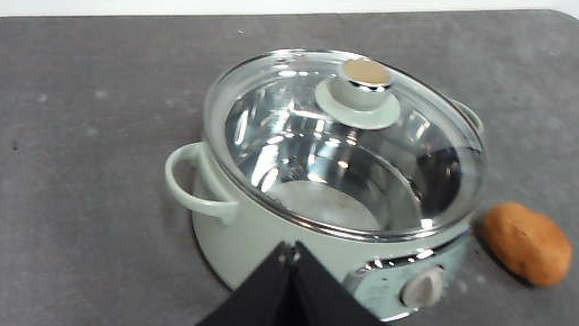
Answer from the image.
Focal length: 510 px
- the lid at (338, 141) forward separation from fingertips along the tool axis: 0.386 m
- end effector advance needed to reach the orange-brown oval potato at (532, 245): 0.313 m
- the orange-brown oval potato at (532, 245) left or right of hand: right
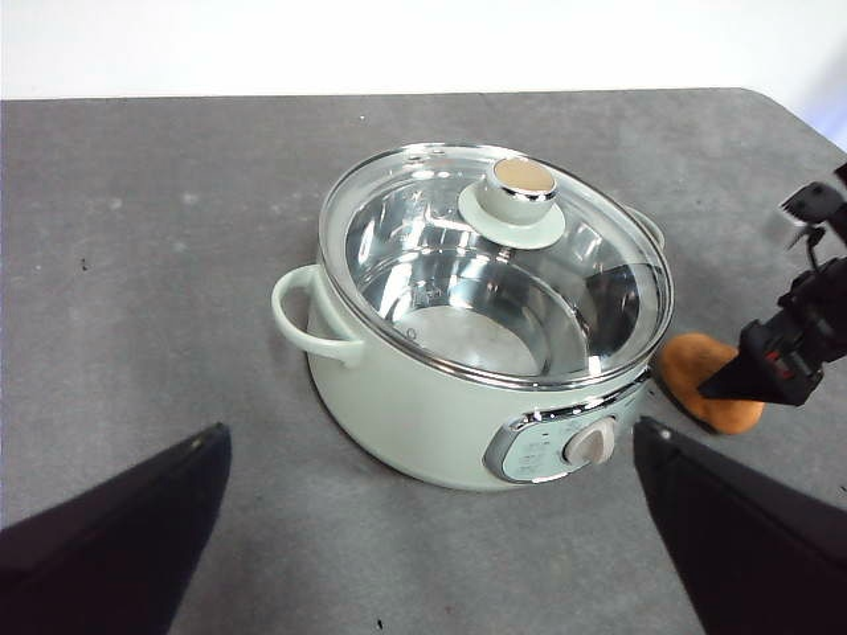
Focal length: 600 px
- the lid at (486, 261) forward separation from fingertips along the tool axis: 0.380 m
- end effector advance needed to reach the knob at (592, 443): 0.197 m
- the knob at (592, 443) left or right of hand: right
